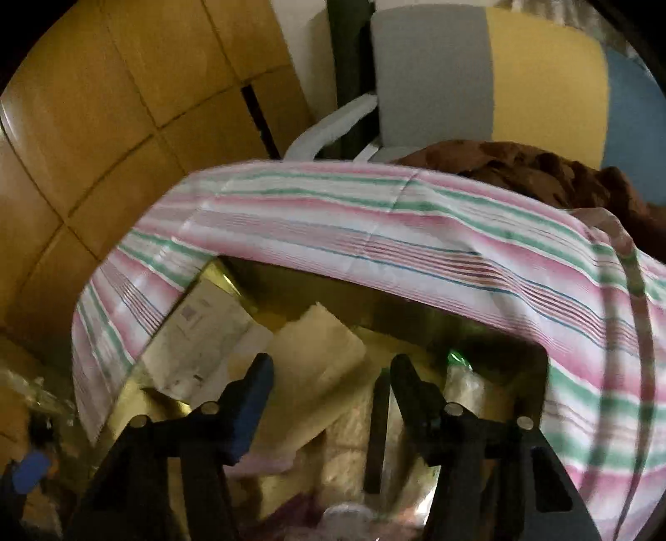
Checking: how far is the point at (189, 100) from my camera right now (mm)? Roughly 583 mm.
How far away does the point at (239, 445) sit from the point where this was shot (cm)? Roughly 6.9 cm.
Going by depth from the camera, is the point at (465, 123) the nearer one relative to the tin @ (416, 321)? No.
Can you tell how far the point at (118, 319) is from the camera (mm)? Roughly 302 mm.
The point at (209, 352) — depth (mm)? Roughly 183 mm.
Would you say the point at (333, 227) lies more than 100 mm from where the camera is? Yes.
